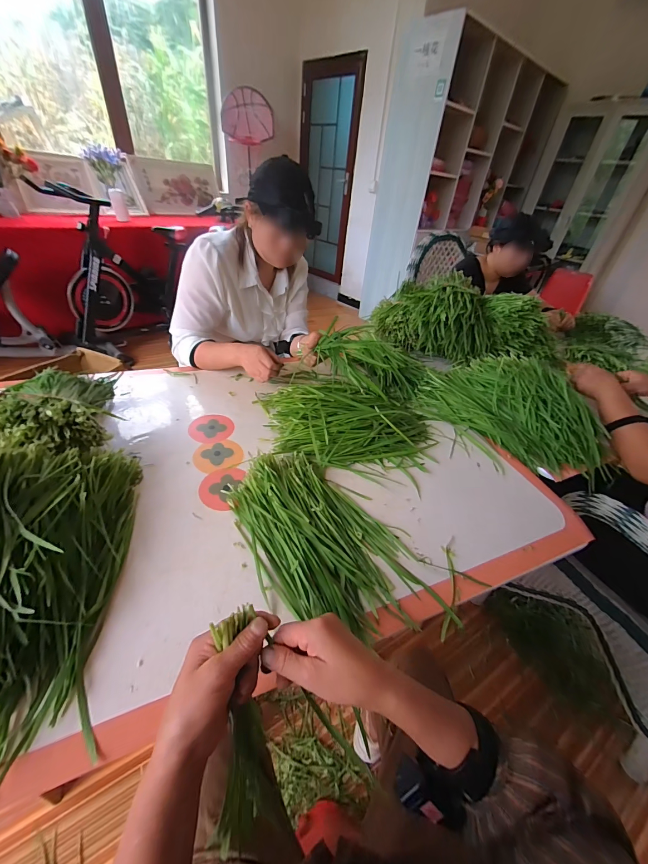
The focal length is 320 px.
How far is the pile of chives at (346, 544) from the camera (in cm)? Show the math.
Edge pixels: (257, 456), (458, 625)
Actual size ≈ 41.4 cm
Apparent size = √((458 - 257)² + (625 - 456)²) = 263 px
Depth = focal length · actual size / apparent size = 320 · 41.4 / 263 = 50.4 cm
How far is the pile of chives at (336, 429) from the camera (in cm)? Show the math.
Edge pixels: (269, 427), (428, 425)
Actual size ≈ 34.7 cm
Apparent size = √((428 - 269)² + (427 - 425)²) = 159 px
Depth = focal length · actual size / apparent size = 320 · 34.7 / 159 = 69.8 cm
